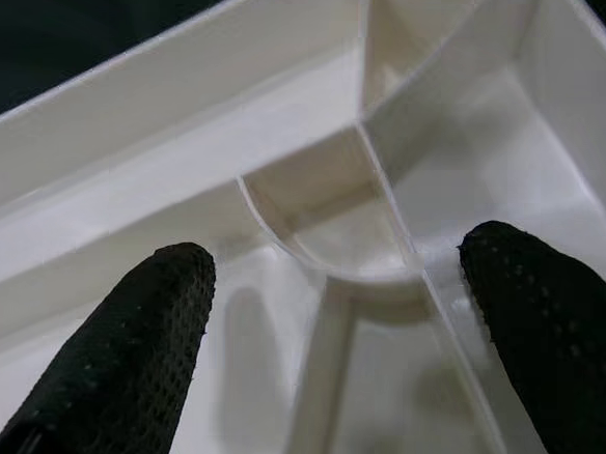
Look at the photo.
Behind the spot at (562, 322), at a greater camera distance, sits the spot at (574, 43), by 2.5 cm.
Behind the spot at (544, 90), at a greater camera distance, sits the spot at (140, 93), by 3.1 cm.
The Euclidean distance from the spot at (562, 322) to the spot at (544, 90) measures 7.0 cm.
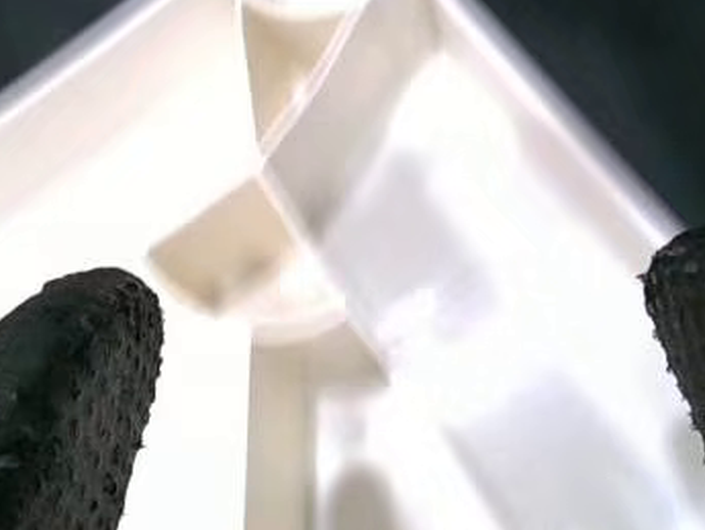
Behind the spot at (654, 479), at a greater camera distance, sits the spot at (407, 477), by 2.1 cm.
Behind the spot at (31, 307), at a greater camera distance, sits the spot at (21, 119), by 11.5 cm.
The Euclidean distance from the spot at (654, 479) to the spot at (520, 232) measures 4.9 cm.
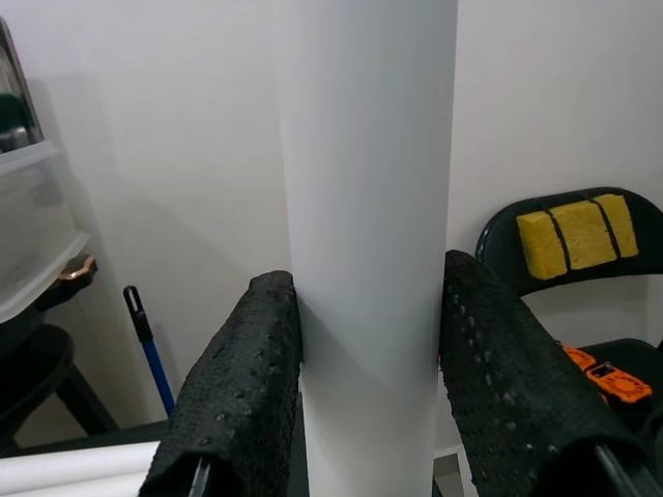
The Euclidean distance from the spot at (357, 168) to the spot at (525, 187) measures 81.7 cm.
